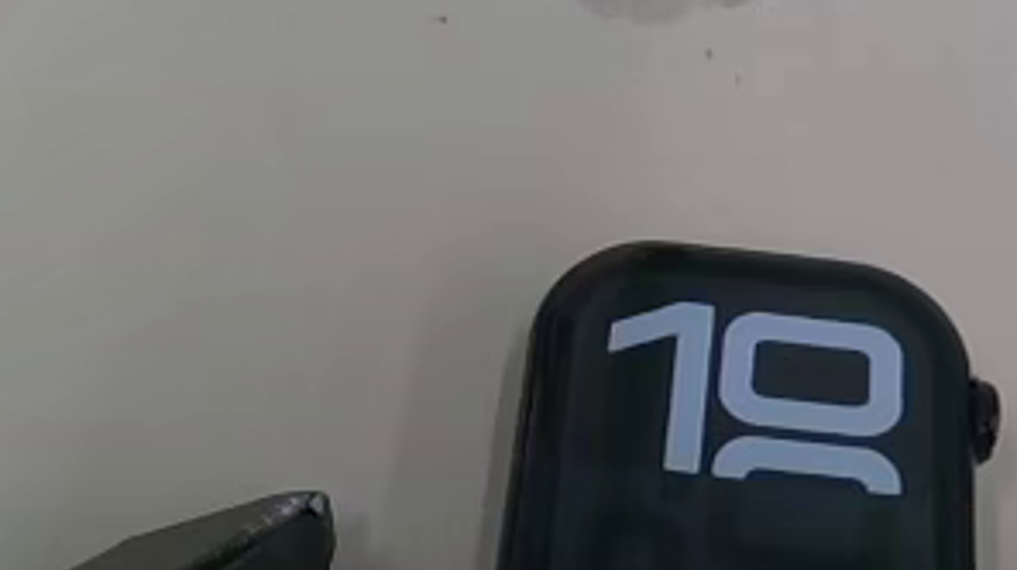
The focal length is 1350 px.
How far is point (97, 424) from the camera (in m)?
0.108
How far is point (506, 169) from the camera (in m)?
0.123
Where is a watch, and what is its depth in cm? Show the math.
Position in the image: (730, 503)
Opposite edges: (510, 477), (975, 527)
Apparent size = sqrt((975 - 510)**2 + (527 - 477)**2) = 468 px
Real size ~ 3.6 cm
Distance = focal length * real size / apparent size = 1350 * 3.6 / 468 = 10.4 cm
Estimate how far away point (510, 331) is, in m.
0.115
